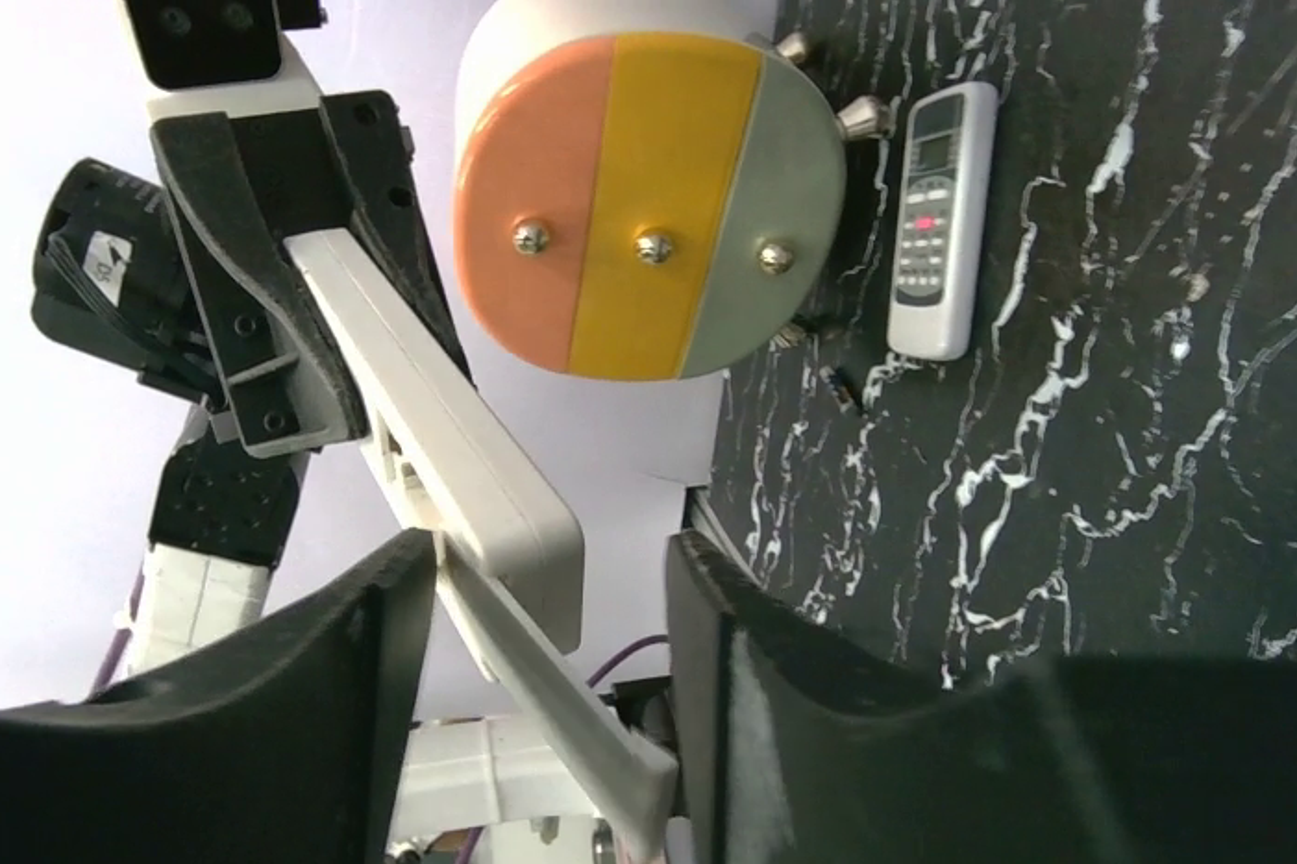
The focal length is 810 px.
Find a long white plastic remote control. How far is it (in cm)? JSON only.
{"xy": [942, 163], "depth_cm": 39.8}
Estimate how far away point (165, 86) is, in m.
0.24
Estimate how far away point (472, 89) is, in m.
0.47
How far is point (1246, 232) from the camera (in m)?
0.27
